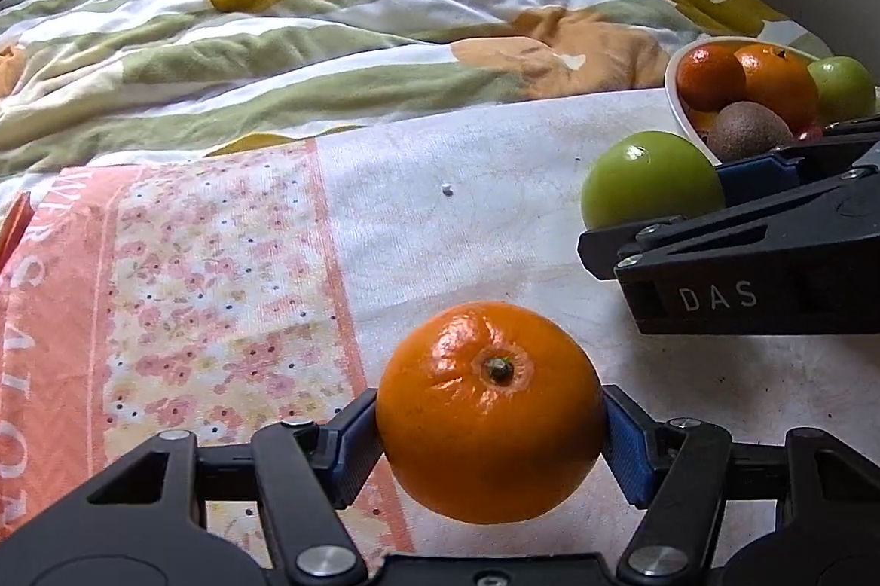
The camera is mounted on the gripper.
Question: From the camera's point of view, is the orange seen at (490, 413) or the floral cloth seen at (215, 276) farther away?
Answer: floral cloth

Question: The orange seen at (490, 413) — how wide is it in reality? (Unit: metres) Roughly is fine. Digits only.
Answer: 0.05

